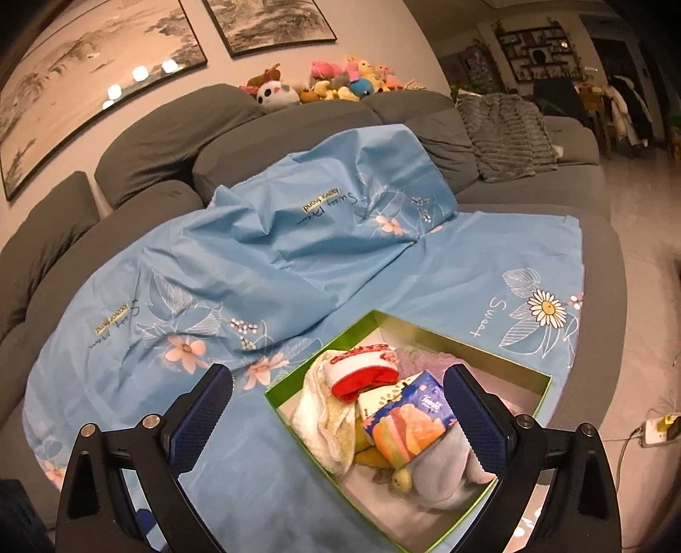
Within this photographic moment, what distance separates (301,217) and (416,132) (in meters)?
0.660

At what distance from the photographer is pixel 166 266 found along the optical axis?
0.433 metres

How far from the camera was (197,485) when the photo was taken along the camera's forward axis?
0.297 metres

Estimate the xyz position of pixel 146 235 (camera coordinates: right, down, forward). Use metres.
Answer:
(-0.450, -0.130, 0.486)

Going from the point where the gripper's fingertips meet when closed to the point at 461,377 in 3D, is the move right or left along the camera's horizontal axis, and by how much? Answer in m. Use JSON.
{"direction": "right", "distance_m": 0.049}

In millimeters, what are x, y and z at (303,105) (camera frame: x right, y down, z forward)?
(-126, -668, 768)

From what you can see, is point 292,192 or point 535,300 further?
point 292,192

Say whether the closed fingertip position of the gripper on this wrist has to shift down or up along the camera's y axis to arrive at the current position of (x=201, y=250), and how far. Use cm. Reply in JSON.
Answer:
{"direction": "up", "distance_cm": 11.5}

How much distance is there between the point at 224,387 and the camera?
0.330ft

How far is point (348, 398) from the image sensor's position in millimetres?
246

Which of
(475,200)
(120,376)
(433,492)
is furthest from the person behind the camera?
(475,200)

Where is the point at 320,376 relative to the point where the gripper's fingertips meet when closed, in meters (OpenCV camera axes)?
(-0.021, 0.060, 0.157)

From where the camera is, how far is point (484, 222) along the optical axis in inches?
23.83

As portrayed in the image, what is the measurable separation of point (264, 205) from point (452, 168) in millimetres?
762

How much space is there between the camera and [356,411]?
0.833 ft

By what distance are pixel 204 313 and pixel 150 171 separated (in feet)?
1.643

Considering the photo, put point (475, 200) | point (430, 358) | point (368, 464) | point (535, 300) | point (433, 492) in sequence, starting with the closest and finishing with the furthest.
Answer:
point (433, 492), point (368, 464), point (430, 358), point (535, 300), point (475, 200)

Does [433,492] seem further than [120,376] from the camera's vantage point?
No

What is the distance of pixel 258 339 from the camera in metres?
0.500

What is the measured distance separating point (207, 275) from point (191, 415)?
434 millimetres

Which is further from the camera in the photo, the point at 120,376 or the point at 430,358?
the point at 120,376

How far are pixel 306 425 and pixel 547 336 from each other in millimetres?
333

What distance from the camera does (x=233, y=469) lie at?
309 mm

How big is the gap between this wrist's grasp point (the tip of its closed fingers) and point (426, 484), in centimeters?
13.1

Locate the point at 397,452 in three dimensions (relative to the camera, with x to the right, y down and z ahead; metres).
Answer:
(0.047, 0.129, 0.177)

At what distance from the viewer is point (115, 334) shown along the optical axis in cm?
39.1

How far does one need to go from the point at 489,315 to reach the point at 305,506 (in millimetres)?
372
